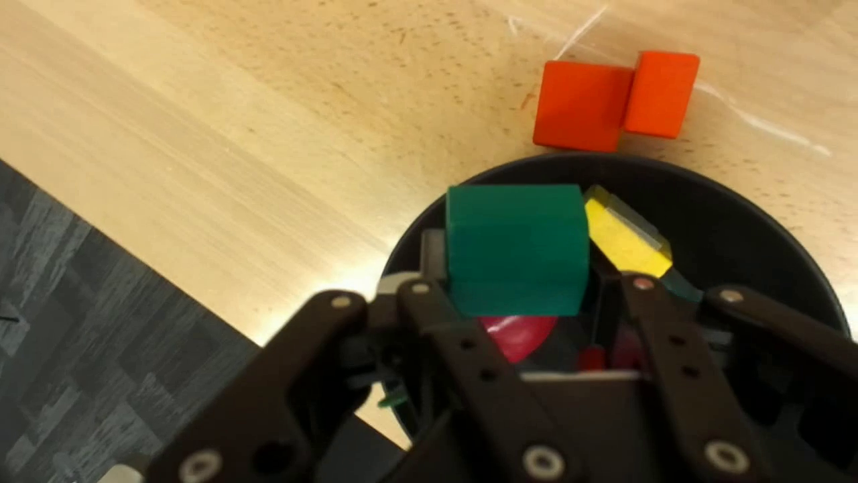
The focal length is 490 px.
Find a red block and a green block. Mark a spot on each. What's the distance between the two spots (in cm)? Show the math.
Red block: pixel (585, 88), depth ~ 19.0 cm
Green block: pixel (517, 223), depth ~ 14.7 cm
Gap across the image ~ 6.4 cm
Depth gap = 19.0 - 14.7 = 4.3 cm
Distance = sqrt(gap across the image**2 + depth gap**2) = sqrt(6.4**2 + 4.3**2) = 7.7 cm
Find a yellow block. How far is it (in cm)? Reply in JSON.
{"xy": [635, 249], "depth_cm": 19.1}
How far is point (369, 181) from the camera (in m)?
0.271
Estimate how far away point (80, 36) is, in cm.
30.9
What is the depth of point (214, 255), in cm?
33.2
